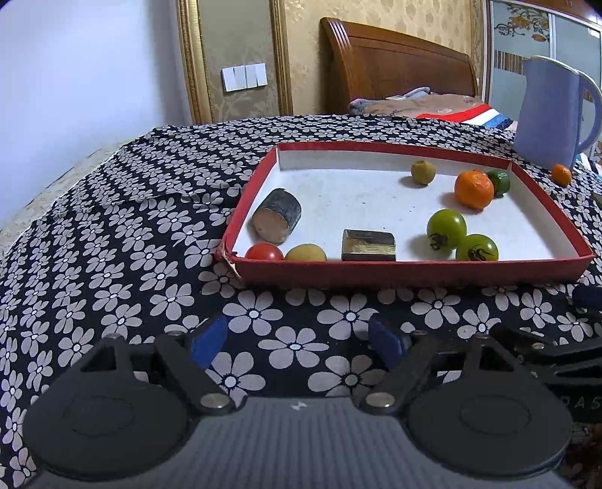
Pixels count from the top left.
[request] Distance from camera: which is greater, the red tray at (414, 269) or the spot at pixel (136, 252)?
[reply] The spot at pixel (136, 252)
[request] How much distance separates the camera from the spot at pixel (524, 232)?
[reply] Around 8.8 inches
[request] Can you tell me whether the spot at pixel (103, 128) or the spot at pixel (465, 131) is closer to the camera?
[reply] The spot at pixel (465, 131)
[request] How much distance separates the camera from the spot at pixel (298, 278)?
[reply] Around 7.1 inches
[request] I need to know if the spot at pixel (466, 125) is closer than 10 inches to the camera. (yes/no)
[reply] No
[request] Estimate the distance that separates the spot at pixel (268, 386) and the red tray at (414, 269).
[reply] Around 4.3 inches
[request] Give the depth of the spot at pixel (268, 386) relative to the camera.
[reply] Around 5.2 inches
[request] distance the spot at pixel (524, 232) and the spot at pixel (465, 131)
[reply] Around 15.6 inches
